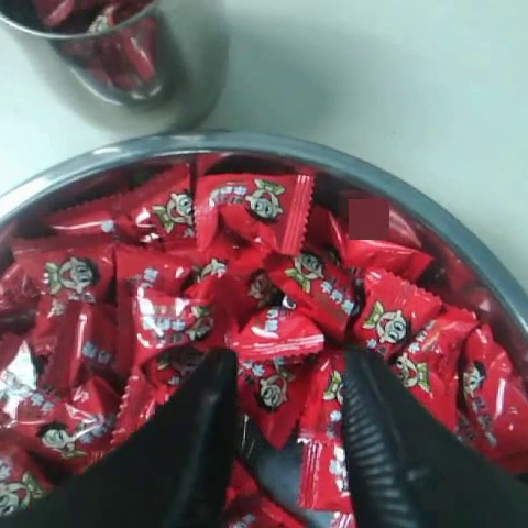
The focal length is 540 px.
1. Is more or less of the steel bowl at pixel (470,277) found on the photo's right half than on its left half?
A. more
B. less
A
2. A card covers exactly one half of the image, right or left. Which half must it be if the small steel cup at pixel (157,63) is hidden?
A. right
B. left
B
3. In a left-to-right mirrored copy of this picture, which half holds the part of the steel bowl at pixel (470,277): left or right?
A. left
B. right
A
